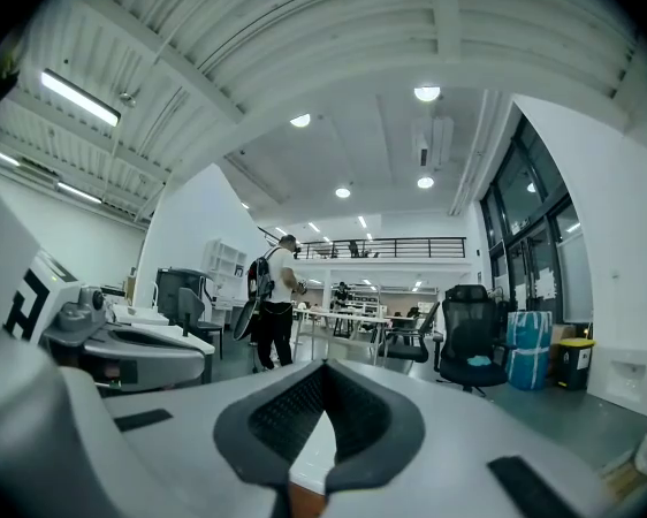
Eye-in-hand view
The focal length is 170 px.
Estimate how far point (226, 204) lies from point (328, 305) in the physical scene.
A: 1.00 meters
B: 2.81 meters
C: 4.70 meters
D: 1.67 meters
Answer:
C
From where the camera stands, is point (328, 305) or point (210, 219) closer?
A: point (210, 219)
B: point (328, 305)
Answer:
A
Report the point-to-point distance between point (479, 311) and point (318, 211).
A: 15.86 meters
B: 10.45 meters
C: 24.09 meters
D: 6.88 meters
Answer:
D
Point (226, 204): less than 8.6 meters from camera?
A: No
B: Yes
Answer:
B
